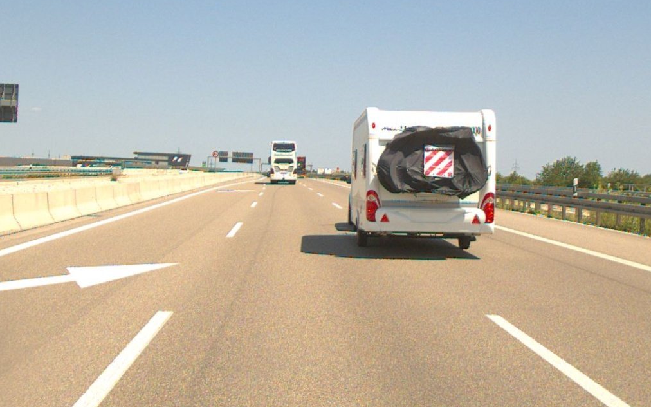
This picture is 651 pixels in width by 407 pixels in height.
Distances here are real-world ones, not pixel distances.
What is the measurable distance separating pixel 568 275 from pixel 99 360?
9.06 metres

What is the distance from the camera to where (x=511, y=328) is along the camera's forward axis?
10163mm

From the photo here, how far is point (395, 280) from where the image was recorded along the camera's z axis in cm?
1441

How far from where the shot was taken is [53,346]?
881 cm

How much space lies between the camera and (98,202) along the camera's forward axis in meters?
34.1

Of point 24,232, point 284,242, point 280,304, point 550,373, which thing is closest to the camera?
point 550,373

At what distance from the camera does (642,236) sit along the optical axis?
25.5 metres

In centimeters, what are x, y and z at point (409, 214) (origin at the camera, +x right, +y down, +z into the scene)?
(137, 18, 1692)

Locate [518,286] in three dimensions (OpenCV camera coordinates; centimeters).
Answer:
(255, 105, 1382)

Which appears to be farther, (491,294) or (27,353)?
(491,294)

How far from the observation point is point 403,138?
54.2ft

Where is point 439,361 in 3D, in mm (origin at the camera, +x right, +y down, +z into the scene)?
(912, 1199, 8354)

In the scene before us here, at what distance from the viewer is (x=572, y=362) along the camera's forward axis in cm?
842

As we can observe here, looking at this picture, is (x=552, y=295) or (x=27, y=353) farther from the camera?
(x=552, y=295)

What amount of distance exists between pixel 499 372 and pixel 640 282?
293 inches

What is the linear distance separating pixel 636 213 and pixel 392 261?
44.4 ft

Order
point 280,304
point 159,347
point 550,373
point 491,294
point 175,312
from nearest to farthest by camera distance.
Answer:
point 550,373 < point 159,347 < point 175,312 < point 280,304 < point 491,294

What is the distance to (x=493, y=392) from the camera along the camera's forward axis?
736 centimetres

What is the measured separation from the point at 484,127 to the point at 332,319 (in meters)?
6.75

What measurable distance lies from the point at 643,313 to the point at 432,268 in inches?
200

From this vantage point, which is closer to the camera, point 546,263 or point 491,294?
point 491,294

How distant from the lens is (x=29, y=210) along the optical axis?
24.9m

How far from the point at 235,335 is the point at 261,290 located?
11.4ft
